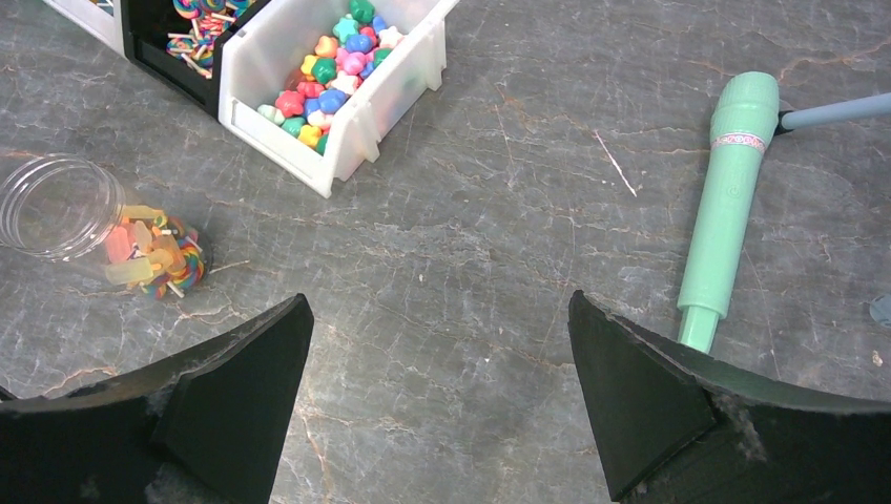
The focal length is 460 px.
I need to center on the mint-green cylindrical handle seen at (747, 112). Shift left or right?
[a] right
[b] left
a
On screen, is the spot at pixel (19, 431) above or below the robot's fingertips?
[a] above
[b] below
b
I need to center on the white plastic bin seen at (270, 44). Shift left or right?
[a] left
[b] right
a
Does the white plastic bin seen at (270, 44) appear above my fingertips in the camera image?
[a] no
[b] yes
b
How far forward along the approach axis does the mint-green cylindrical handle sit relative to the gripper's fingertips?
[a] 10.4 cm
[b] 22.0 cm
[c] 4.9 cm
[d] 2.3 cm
b
